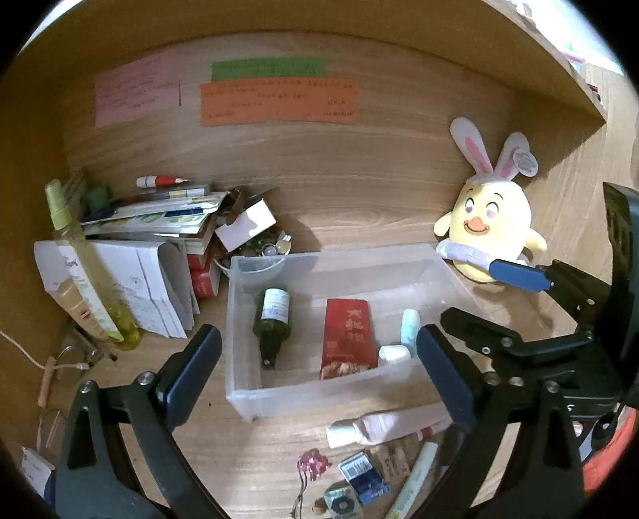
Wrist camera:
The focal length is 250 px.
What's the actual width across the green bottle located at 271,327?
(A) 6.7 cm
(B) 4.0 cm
B

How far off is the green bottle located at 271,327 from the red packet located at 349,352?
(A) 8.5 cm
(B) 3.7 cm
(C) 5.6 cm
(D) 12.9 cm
A

